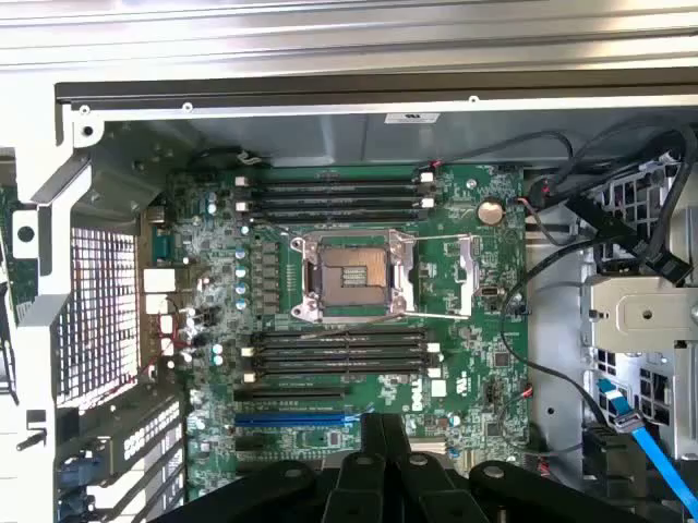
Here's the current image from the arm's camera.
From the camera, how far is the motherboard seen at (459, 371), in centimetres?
about 36 centimetres

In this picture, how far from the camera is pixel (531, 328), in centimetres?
about 37 centimetres

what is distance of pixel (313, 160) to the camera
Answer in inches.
about 14 inches

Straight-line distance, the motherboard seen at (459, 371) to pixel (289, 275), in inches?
about 6 inches

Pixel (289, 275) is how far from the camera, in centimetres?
about 36 centimetres

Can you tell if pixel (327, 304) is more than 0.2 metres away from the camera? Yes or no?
yes

